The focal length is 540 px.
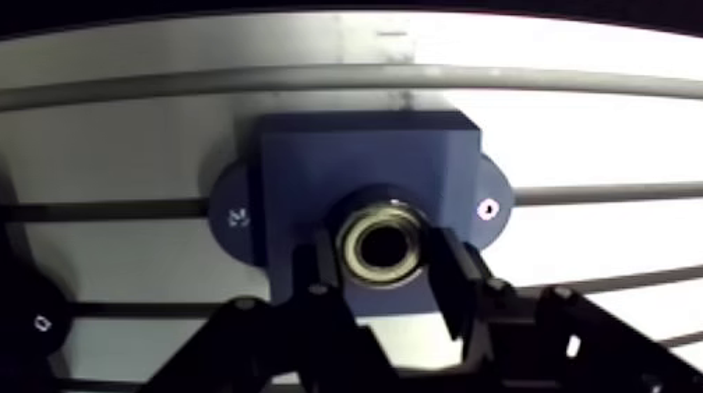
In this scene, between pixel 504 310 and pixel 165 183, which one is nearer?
pixel 504 310

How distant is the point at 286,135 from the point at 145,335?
4.89 inches

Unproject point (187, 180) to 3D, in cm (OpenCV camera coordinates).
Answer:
(-6.2, -0.6, 19.8)

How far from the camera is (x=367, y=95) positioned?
0.192 metres

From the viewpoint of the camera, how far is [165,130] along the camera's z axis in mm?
189

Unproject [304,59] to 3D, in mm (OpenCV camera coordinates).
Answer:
(-16, -48, 184)

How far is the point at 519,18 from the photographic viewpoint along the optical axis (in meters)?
0.187

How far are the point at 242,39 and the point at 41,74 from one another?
7.9 centimetres

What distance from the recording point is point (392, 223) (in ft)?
0.583

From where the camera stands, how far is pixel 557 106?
0.203m

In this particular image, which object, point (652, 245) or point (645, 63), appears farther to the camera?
point (652, 245)

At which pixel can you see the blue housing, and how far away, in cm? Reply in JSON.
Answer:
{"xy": [301, 167], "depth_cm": 17.5}

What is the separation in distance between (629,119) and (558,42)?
51 mm

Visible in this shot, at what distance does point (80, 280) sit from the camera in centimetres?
21.2

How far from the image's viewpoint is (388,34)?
18.4 cm

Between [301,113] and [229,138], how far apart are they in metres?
0.029

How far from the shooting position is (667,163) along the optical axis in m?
0.220

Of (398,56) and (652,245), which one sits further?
(652,245)
